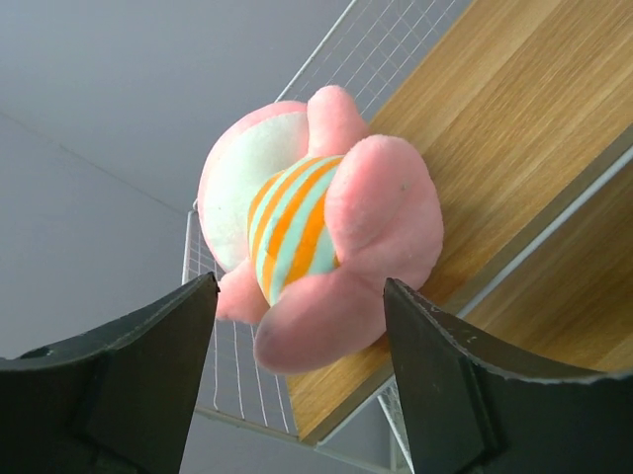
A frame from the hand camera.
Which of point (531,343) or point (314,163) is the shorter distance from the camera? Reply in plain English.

Closer: point (314,163)

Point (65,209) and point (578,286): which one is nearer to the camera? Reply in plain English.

The closer one is point (578,286).

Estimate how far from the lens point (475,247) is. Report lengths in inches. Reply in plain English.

Looks like 6.7in.

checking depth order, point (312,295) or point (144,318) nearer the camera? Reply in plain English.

The closer one is point (144,318).

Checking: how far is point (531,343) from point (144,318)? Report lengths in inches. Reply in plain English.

Somewhere around 11.5in.

